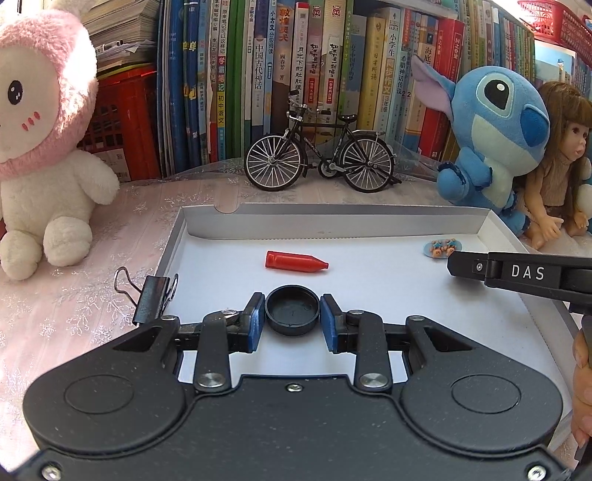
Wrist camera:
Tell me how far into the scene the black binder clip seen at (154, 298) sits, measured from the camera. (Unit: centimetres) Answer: Close to 13.5 centimetres.
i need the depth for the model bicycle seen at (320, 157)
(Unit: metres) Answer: It's about 0.312 metres away.
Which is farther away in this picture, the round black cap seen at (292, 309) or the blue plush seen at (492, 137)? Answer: That would be the blue plush.
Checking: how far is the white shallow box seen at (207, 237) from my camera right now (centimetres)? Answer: I'd estimate 22.0 centimetres.
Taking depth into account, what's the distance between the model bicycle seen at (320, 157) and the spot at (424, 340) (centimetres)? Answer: Best guess: 26.5 centimetres.
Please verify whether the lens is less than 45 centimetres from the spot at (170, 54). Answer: Yes.
